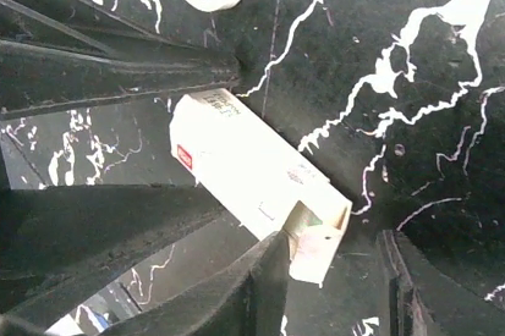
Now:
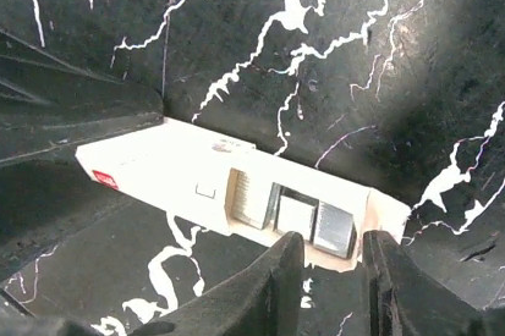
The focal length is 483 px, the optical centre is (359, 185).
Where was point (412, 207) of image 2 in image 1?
[495, 288]
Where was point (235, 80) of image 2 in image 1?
[325, 135]
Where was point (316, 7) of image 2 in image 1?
[406, 73]
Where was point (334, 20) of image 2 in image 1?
[424, 87]
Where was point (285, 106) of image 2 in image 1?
[371, 167]
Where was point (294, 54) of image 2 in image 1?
[382, 117]
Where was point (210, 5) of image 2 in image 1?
[307, 63]
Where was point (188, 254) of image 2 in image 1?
hidden
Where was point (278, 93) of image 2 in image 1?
[364, 153]
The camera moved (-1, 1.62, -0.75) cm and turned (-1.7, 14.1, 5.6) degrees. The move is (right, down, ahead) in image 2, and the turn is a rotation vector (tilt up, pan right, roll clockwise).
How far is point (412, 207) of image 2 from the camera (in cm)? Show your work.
In image 1: (495, 288)
Lens distortion: small
With the camera's turn undone = (495, 288) rotated by (1.7, -14.1, -5.6) degrees = (381, 262)
Disparity in y = 262 − 207 = 55 px
Pixels from centre = 262 − 185 = 77 px
Depth = (focal length × move down − pixels from centre × move ahead) / disparity = (483 × 1.62 − 77 × (-0.75)) / 55 = (782.46 − (-57.75)) / 55 = 840.21 / 55 = 15.3 cm
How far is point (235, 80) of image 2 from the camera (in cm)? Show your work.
In image 1: (325, 135)
Lens distortion: small
With the camera's turn undone = (325, 135) rotated by (1.7, -14.1, -5.6) degrees = (195, 127)
Disparity in y = 127 − 80 = 47 px
Pixels from centre = 127 − 185 = -58 px
Depth = (focal length × move down − pixels from centre × move ahead) / disparity = (483 × 1.62 − (-58) × (-0.75)) / 47 = (782.46 − 43.5) / 47 = 738.96 / 47 = 15.7 cm
